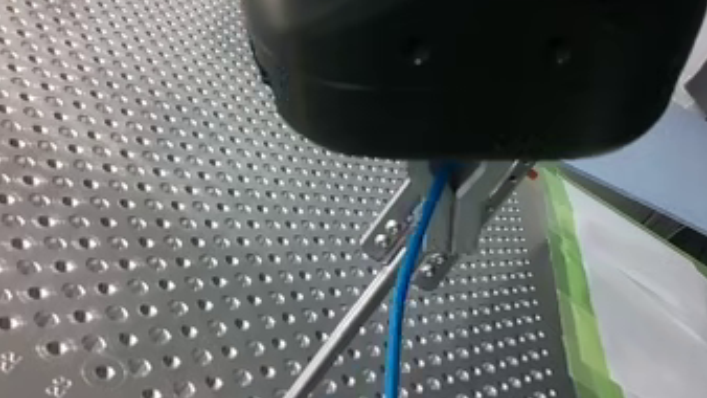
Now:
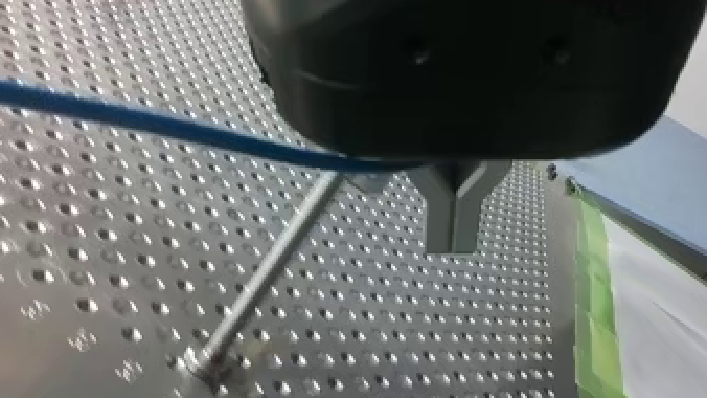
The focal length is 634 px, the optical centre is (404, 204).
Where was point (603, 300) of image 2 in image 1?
[578, 279]
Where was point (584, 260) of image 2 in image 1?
[556, 238]
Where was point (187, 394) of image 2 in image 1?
out of view
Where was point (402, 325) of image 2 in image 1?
[420, 350]
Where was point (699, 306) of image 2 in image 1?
[656, 264]
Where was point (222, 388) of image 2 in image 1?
out of view
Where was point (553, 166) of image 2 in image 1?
hidden
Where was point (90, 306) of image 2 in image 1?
[152, 396]
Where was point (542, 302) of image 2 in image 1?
[530, 294]
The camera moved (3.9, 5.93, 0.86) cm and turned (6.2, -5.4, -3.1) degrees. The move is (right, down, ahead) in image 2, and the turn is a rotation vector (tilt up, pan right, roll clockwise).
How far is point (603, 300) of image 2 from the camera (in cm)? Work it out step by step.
In image 1: (578, 279)
Lens distortion: small
Corrected for the turn = (578, 279) rotated by (-6.2, 5.4, 3.1) degrees = (642, 365)
Parallax in y = 365 - 300 = 65 px
Pixels from centre = 365 - 204 = 161 px
Depth = (focal length * move down - pixels from centre * move ahead) / parallax = (634 * 5.93 - 161 * 0.86) / 65 = (3759.62 - 138.46) / 65 = 3621.16 / 65 = 55.7 cm
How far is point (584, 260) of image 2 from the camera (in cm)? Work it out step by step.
In image 1: (556, 238)
Lens distortion: small
Corrected for the turn = (556, 238) rotated by (-6.2, 5.4, 3.1) degrees = (619, 320)
Parallax in y = 320 - 260 = 60 px
Pixels from centre = 320 - 204 = 116 px
Depth = (focal length * move down - pixels from centre * move ahead) / parallax = (634 * 5.93 - 116 * 0.86) / 60 = (3759.62 - 99.76) / 60 = 3659.86 / 60 = 61.0 cm
